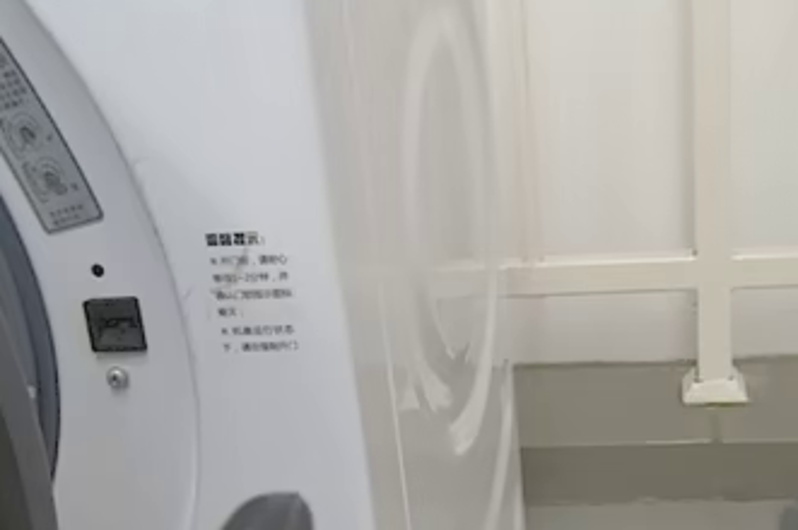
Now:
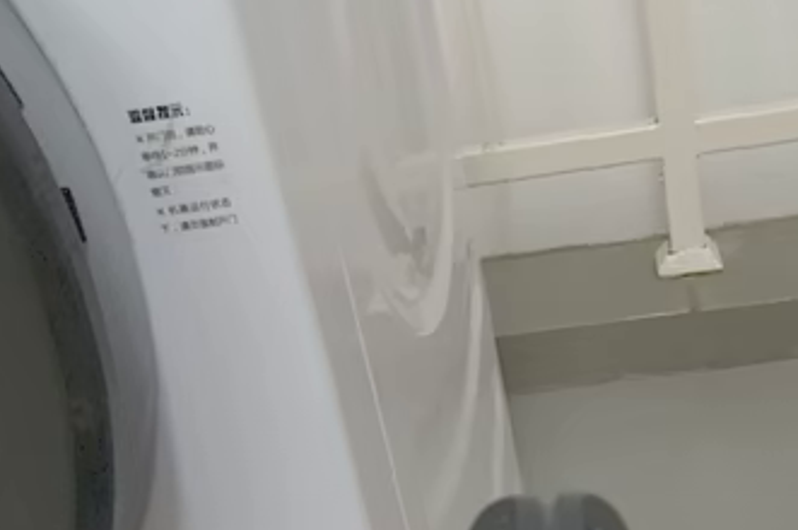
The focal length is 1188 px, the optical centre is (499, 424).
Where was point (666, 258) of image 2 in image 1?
[692, 386]
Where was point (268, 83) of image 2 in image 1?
[343, 218]
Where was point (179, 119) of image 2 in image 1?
[254, 246]
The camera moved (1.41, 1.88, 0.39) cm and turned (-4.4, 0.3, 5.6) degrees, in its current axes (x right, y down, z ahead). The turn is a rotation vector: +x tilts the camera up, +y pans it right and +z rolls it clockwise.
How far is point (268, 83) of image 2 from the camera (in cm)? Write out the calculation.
Same point in image 1: (343, 218)
Lens distortion: small
Corrected for the turn = (343, 218) rotated by (4.4, -0.3, -5.6) degrees = (310, 139)
Shift in y = 139 − 83 = 56 px
Pixels from centre = 139 − 424 = -285 px
Depth = (focal length × move down − pixels from centre × move ahead) / shift = (1188 × 1.88 − (-285) × 0.39) / 56 = (2233.44 − (-111.15)) / 56 = 2344.59 / 56 = 41.9 cm
